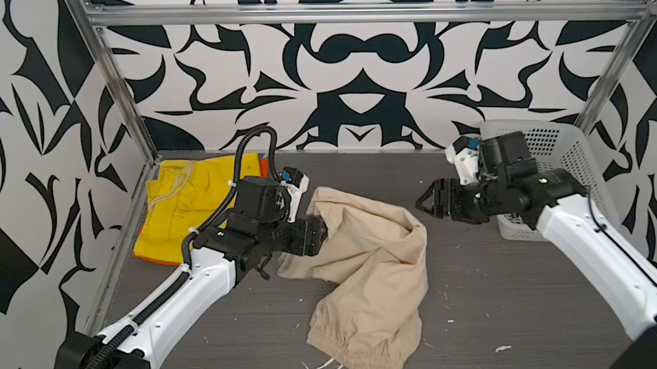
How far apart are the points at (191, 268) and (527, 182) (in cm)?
45.3
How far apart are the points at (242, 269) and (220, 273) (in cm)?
5.8
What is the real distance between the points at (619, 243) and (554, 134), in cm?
74.9
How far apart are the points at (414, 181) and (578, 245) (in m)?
0.655
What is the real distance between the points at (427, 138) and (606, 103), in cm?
45.7
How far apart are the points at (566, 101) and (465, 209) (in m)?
0.643
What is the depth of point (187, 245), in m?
0.597
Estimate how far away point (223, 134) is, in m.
1.241
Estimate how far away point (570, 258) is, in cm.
56.0
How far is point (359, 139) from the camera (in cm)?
126.2
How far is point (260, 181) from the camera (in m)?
0.678
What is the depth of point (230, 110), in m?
1.178
